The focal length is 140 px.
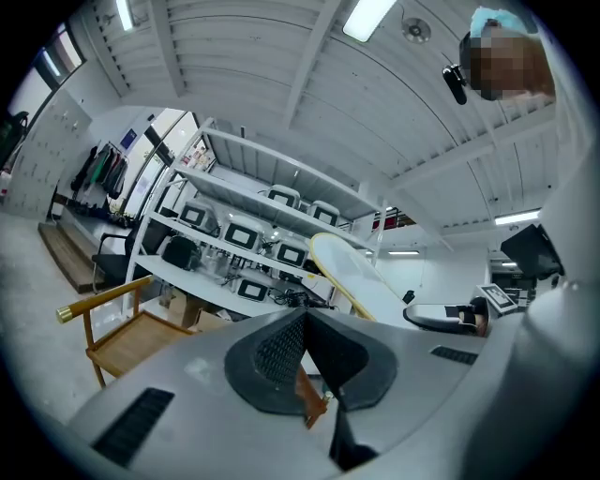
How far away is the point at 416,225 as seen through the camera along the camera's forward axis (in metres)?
3.27

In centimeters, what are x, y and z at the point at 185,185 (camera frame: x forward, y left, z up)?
(461.1, 489.9, 223.7)

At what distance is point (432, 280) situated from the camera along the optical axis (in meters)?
3.39

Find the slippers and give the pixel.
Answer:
(481, 317)

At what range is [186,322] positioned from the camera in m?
0.84

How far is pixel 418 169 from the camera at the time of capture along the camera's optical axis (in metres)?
1.60

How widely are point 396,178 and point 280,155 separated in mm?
2005

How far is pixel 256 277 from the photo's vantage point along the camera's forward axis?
1.14 m

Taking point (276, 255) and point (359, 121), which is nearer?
point (276, 255)

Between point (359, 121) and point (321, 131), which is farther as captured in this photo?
point (321, 131)

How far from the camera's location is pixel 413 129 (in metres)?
1.18

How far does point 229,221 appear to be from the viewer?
102.5 centimetres

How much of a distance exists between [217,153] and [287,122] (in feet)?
3.19

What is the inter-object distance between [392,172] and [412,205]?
2.868ft

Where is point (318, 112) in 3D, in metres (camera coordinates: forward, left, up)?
(1.464, -0.180, 1.651)

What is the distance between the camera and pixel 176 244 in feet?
3.32

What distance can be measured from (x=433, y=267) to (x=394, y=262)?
154.6 cm

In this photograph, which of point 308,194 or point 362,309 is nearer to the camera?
point 362,309
